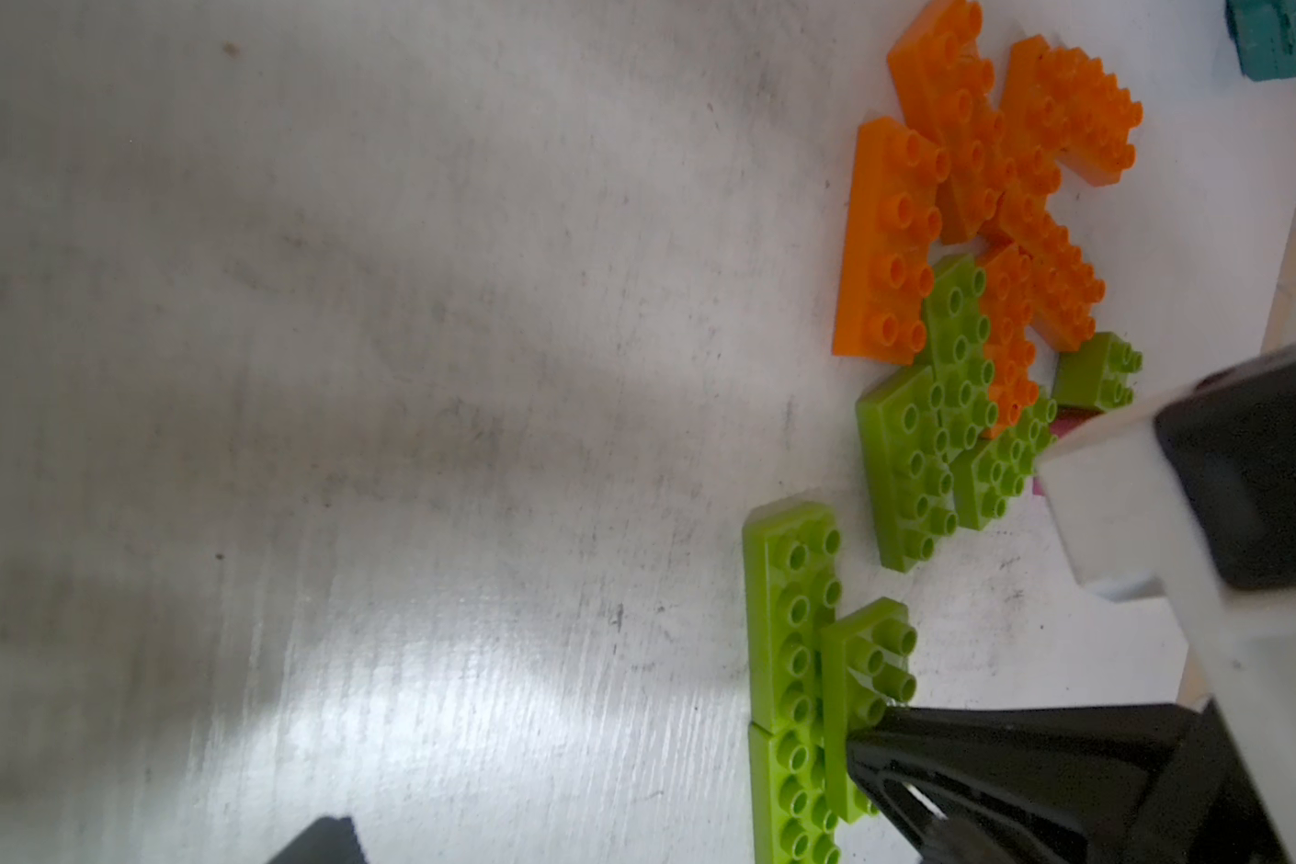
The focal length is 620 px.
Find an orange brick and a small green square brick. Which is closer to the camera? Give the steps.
Orange brick: pixel (899, 161), depth ≈ 17.9 cm
Small green square brick: pixel (1096, 371), depth ≈ 27.8 cm
Compare the depths: 17.9 < 27.8
Answer: orange brick
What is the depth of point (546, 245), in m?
0.132
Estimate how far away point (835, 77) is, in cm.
17.5
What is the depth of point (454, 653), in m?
0.135
